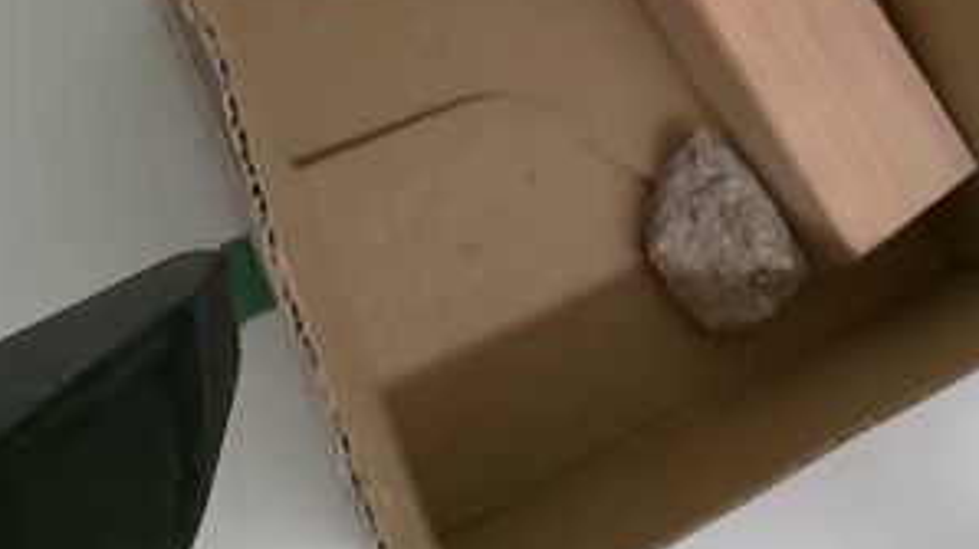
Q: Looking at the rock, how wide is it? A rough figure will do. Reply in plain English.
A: 0.04 metres
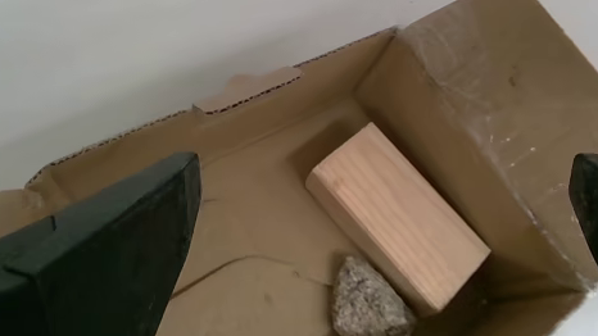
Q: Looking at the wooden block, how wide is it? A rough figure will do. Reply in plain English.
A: 0.06 metres
